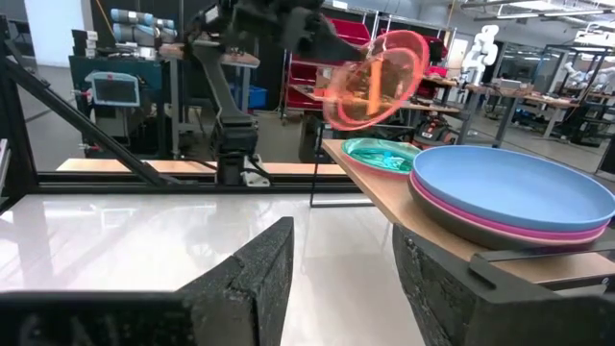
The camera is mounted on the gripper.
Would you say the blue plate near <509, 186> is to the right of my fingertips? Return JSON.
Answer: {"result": true}
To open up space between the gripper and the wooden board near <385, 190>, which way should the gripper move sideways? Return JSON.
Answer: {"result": "left"}
